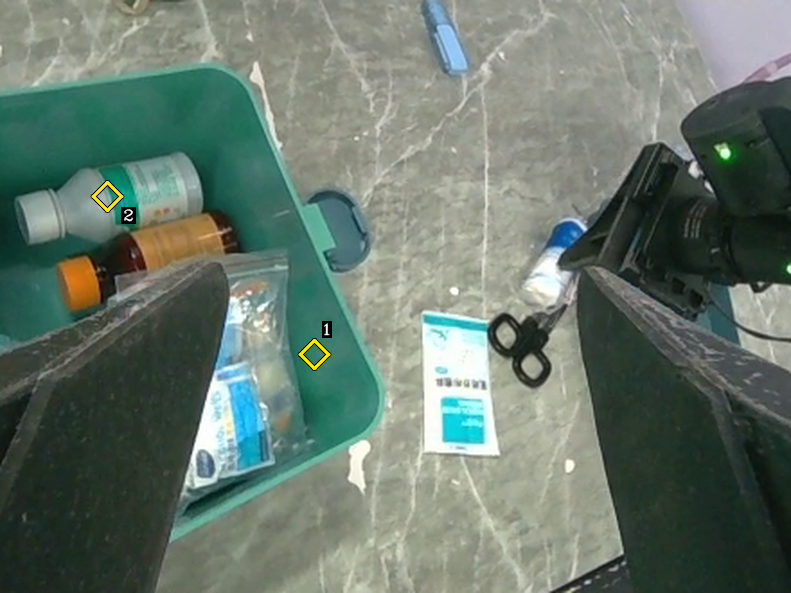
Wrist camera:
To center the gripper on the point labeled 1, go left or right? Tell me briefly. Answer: The point labeled 1? left.
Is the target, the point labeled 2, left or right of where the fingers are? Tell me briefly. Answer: left
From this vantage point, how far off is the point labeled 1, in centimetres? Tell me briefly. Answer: Depth: 40.2 cm.
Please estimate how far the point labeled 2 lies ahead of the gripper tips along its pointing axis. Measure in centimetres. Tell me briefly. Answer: 17.8 cm in the pointing direction.
